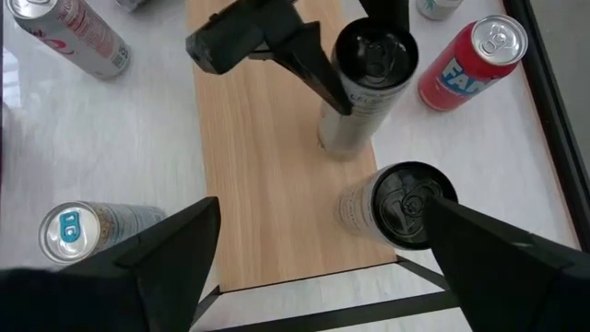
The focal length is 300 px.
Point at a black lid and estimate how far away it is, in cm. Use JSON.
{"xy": [412, 181], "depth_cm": 18.9}
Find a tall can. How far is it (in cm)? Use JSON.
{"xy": [482, 55], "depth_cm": 28.8}
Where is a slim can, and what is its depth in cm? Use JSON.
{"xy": [375, 47], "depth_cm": 20.0}
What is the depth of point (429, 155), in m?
0.396
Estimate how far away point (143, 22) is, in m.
0.427
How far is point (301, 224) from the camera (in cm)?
33.5
